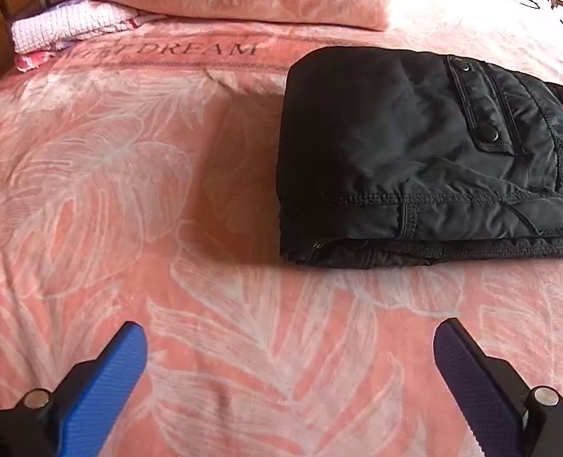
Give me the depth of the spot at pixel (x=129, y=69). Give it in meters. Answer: About 0.471 meters
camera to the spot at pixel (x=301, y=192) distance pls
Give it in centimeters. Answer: About 24.2 centimeters
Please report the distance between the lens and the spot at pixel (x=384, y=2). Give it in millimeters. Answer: About 502 millimeters
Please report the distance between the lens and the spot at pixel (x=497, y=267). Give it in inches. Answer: About 10.6 inches
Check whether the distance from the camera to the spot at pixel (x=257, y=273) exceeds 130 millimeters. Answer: Yes
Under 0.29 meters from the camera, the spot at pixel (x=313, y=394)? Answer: Yes
